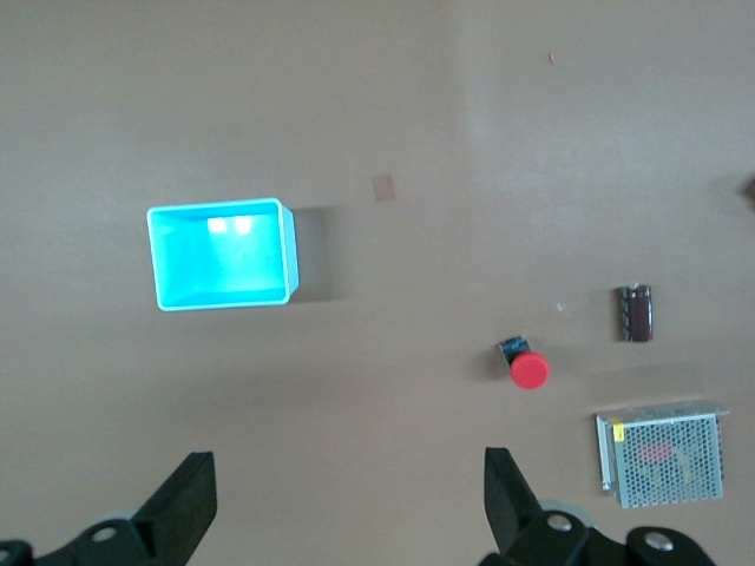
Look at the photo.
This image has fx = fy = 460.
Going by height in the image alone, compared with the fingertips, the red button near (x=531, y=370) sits higher.
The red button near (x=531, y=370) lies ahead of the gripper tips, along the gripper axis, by 29.6 centimeters.
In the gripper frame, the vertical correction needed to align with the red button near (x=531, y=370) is 4.8 centimeters down.
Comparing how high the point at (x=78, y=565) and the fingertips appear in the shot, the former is lower.
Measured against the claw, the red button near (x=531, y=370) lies right.
